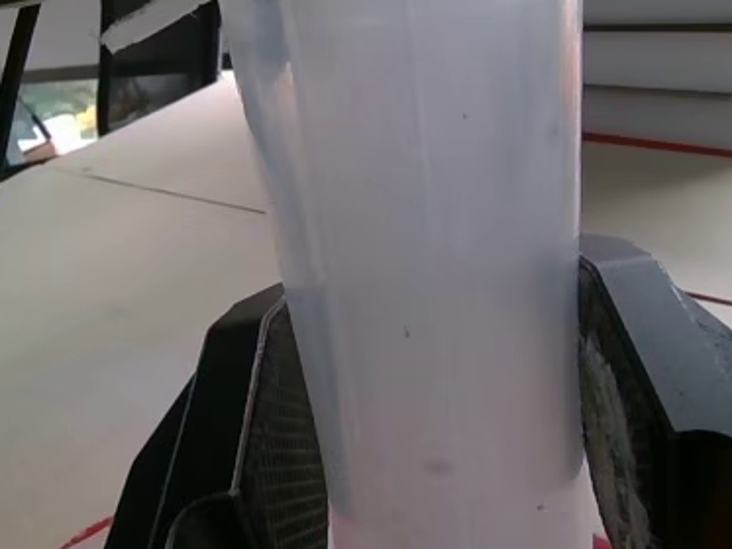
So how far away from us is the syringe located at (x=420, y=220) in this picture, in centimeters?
~7.6 cm
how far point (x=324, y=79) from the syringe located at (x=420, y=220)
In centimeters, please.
~1.6 cm
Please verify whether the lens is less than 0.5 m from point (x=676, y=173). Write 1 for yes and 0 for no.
1
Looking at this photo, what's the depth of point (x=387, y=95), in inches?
~2.8 in
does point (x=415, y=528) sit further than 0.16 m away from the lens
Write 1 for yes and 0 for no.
0
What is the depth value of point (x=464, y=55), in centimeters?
~7.0 cm
